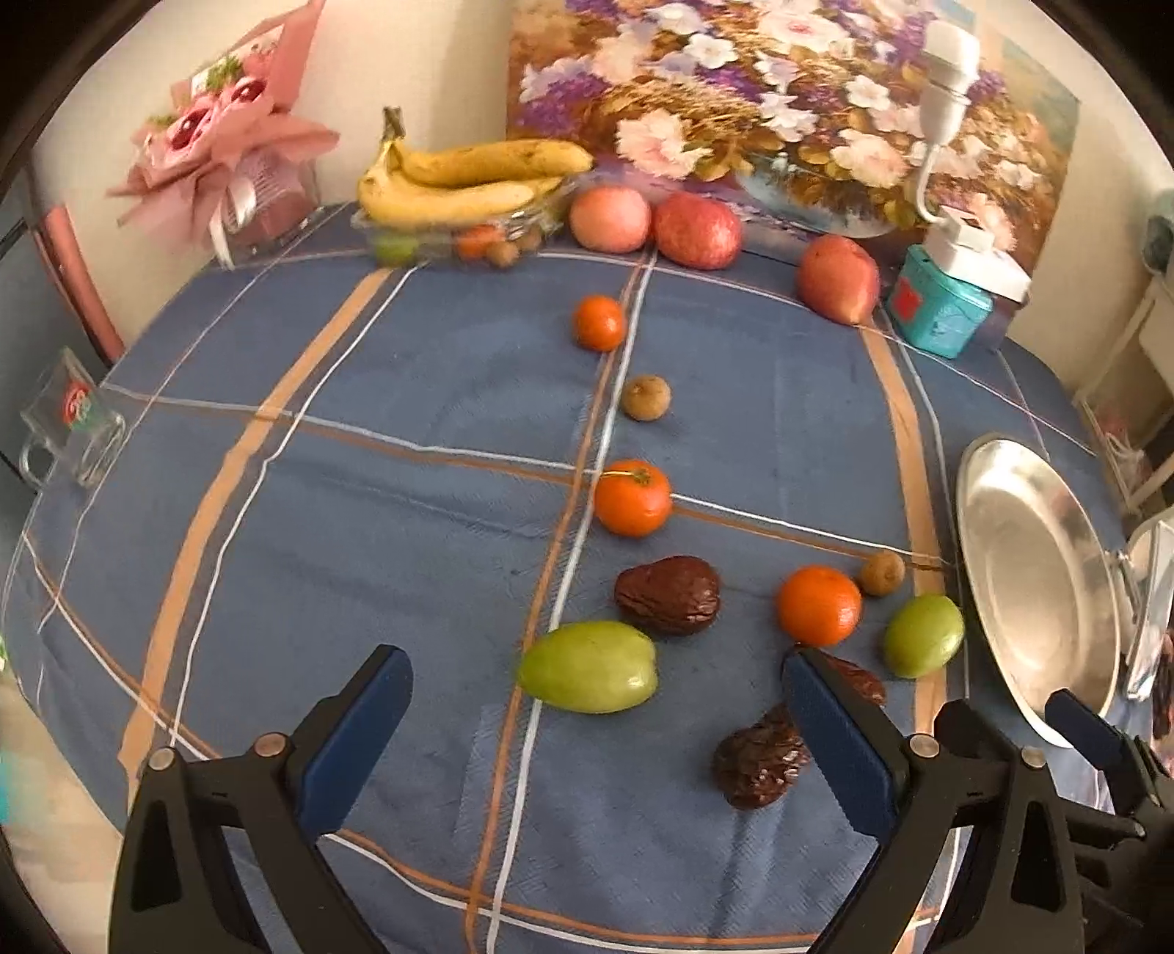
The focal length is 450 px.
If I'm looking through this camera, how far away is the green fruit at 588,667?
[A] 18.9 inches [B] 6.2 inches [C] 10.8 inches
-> [B]
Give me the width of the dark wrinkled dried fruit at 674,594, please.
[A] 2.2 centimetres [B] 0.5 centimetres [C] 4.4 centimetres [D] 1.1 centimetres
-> [C]
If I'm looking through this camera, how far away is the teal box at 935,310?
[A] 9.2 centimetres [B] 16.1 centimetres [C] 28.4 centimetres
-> [C]
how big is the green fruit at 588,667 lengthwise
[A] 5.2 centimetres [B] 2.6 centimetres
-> [A]
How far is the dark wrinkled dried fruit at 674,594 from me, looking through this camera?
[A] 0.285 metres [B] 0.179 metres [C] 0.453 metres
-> [B]
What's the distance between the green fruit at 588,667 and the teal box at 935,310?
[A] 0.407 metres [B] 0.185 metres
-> [A]
